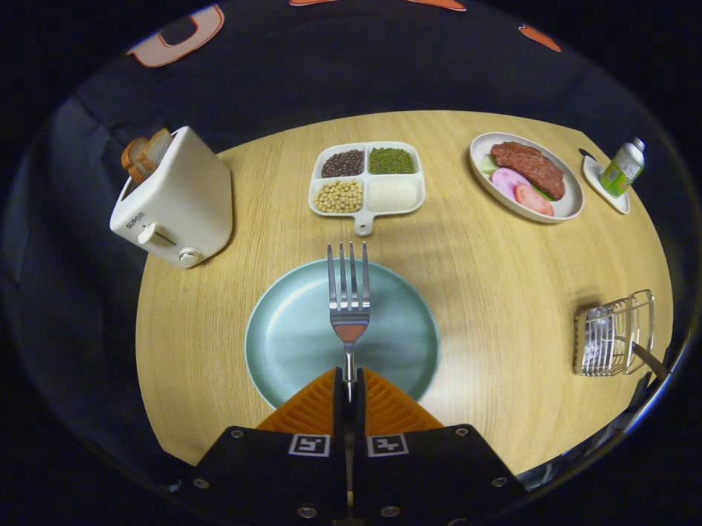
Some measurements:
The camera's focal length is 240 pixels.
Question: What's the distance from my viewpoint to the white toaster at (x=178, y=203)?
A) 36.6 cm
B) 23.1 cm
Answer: B

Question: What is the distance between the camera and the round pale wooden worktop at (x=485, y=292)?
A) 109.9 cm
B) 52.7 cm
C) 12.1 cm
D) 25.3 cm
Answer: D

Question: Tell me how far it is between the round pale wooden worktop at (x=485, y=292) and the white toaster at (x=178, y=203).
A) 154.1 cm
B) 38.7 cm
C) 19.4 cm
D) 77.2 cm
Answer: B

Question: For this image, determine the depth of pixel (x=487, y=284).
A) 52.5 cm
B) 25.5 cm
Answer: B

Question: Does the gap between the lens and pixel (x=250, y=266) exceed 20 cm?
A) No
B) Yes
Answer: B

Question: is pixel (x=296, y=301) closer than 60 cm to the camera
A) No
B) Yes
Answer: B

